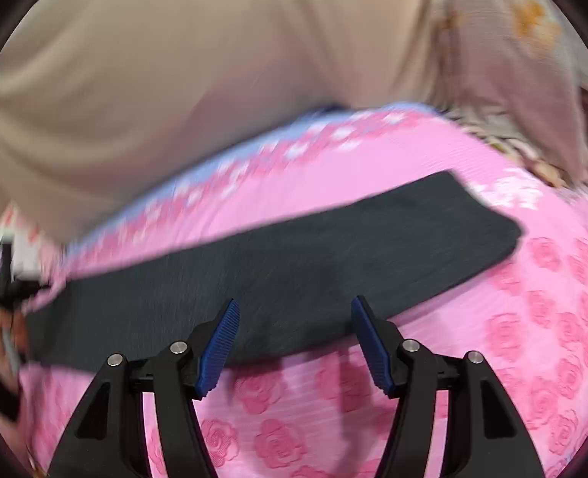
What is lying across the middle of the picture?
It is a long, dark piece of folded cloth.

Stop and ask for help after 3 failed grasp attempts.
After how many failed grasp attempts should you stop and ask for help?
You should stop and ask for help after 3 failed grasp attempts.

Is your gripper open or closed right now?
Open

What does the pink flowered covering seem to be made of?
Fabric

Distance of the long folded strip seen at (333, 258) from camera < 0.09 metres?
no

